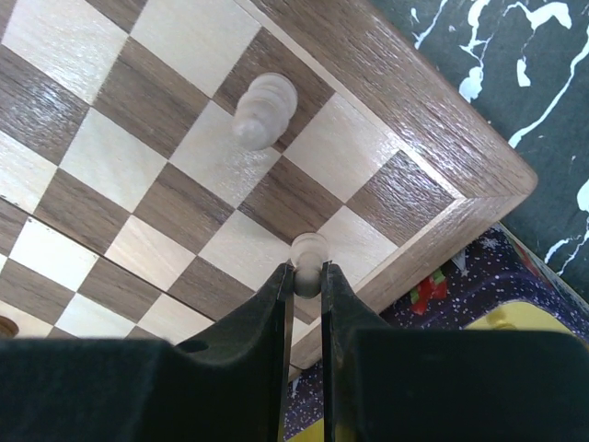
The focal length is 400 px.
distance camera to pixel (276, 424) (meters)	0.098
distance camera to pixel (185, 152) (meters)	0.150
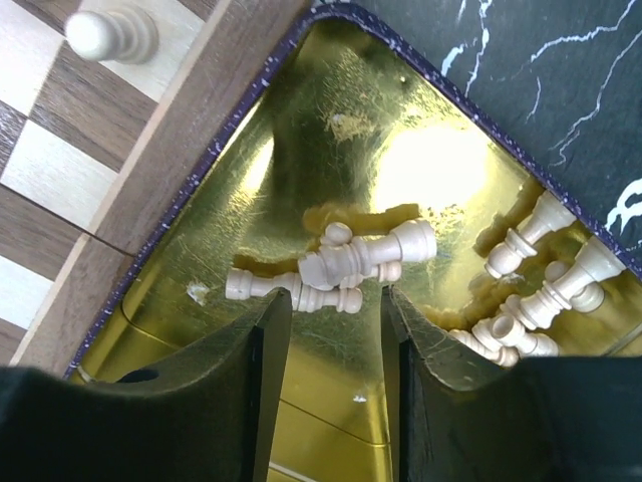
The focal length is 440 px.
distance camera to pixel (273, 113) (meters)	0.164
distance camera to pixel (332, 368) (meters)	0.229
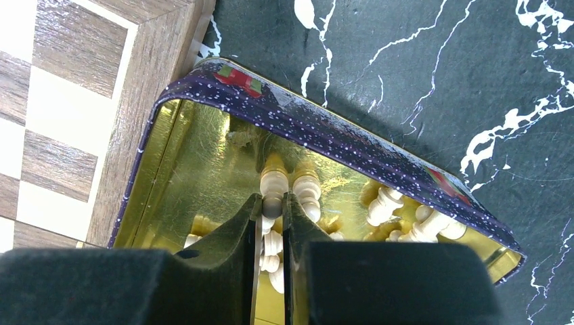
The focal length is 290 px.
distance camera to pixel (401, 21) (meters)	0.132
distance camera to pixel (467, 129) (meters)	0.159
